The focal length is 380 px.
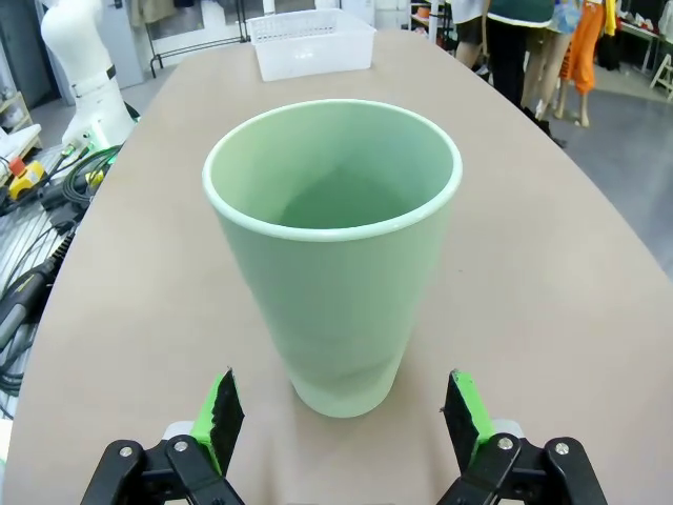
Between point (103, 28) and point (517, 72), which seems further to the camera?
point (103, 28)

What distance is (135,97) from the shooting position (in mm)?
2893

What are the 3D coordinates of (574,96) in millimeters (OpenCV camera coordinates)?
(2001, -1429, 2617)

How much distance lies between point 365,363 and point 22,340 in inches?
21.61

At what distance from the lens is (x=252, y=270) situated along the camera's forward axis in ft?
0.397

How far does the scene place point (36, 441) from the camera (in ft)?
0.637

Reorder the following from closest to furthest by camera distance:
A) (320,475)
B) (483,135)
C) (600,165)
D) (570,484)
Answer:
(570,484), (320,475), (483,135), (600,165)

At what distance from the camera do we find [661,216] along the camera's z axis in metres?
1.593

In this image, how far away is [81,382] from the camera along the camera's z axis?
0.760 ft

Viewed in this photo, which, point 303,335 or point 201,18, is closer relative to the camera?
point 303,335

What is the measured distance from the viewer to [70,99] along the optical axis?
3058 millimetres

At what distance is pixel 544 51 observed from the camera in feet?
5.449

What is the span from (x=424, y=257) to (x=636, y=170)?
8.671 ft

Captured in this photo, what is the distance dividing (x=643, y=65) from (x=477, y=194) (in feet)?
18.358

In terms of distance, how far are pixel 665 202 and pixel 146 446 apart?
2.587 metres

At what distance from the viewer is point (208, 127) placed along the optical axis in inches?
18.90

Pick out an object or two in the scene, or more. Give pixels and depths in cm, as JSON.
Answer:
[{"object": "cup", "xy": [337, 264], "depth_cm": 10.4}]

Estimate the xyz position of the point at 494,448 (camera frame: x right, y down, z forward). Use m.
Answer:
(0.040, 0.048, 0.085)
